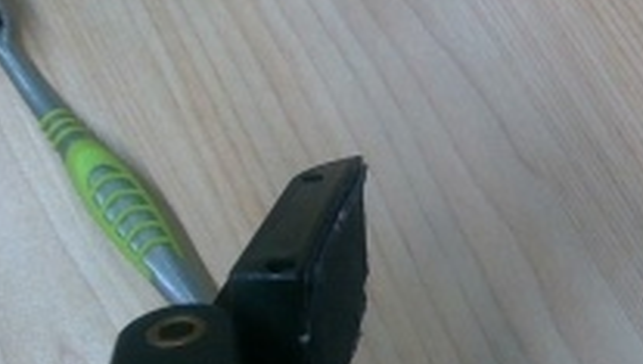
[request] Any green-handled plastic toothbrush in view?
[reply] yes
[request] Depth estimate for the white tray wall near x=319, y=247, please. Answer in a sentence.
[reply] This photo doesn't show any white tray wall.
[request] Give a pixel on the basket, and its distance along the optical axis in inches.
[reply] I can't find the basket in this picture.
